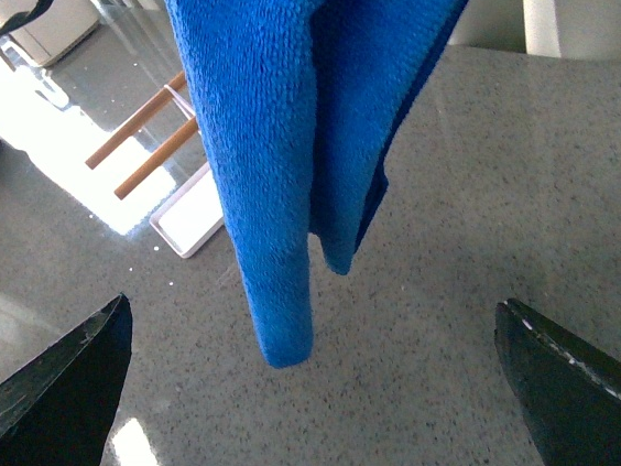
### the 3d offset from hand to the blue towel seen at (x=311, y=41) in hand frame
(A) 0.1 cm right, 5.4 cm up, 2.6 cm forward
(B) 0.1 cm right, 5.4 cm down, 2.6 cm forward
A

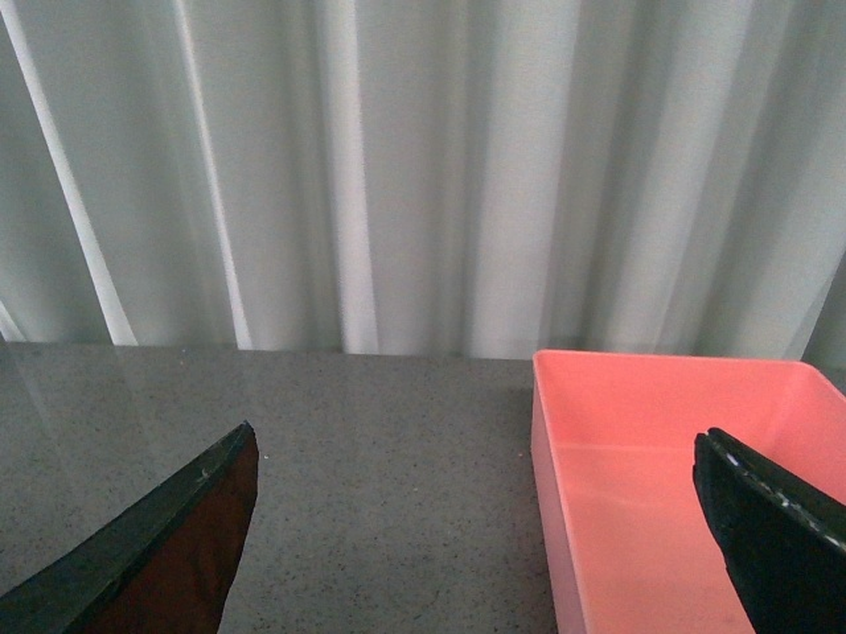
### the 3d offset from hand to the pink bin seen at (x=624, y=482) in hand frame
(A) 17.2 cm right, 29.0 cm up, 26.0 cm forward
(B) 17.2 cm right, 29.0 cm down, 26.0 cm forward
(C) 17.2 cm left, 29.0 cm down, 26.0 cm forward
(D) 17.2 cm left, 29.0 cm up, 26.0 cm forward
B

